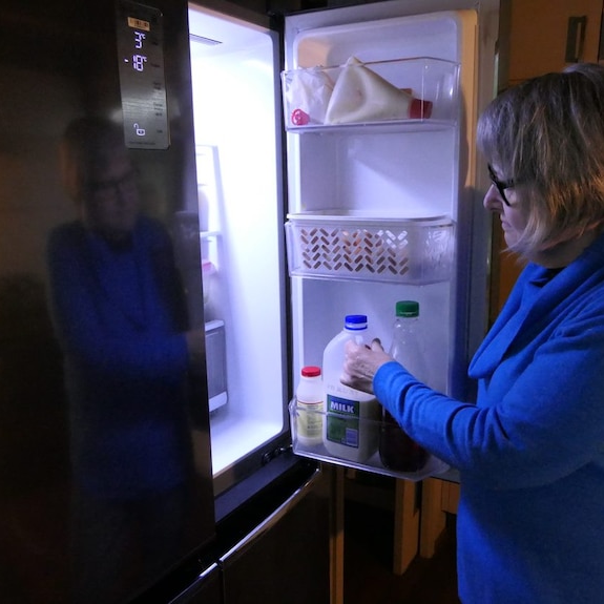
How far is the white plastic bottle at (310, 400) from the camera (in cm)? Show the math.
Endpoints: (310, 365), (310, 443)
True size ~ 17.2 cm
Size in pixels = 443 - 365 = 78 px
Focal length ~ 600 px
Distance from the camera = focal length * true size / size in pixels = 600 * 17.2 / 78 = 132.3 cm
